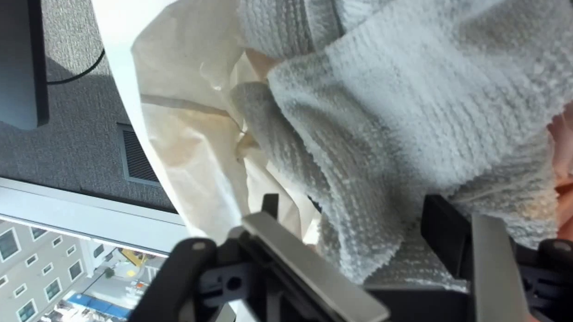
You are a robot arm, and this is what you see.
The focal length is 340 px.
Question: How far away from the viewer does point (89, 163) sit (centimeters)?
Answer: 144 cm.

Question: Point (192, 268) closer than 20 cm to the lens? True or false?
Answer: True.

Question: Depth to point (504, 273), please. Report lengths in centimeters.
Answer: 9 cm.

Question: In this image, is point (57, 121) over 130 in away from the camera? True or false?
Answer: False.

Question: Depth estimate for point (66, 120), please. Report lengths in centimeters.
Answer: 135 cm.

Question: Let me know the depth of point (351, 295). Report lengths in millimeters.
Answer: 80 mm.

